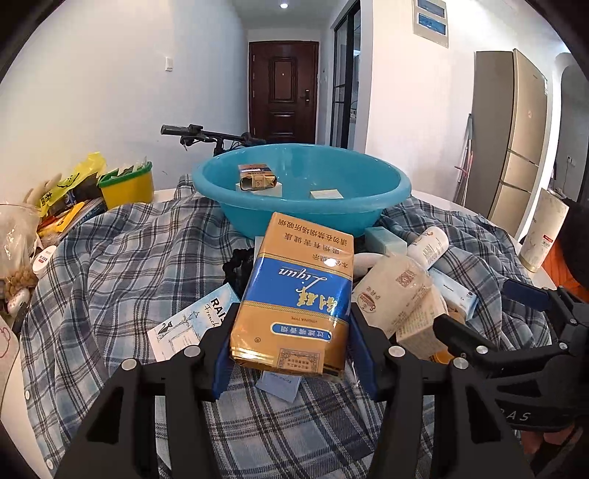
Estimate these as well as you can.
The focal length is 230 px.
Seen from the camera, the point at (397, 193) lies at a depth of 0.26 m.
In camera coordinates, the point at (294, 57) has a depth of 2.89 m.
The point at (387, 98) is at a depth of 1.22 m.
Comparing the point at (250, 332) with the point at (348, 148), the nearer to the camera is the point at (250, 332).
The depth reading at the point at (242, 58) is 2.48 m.
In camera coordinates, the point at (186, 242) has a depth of 0.29 m.
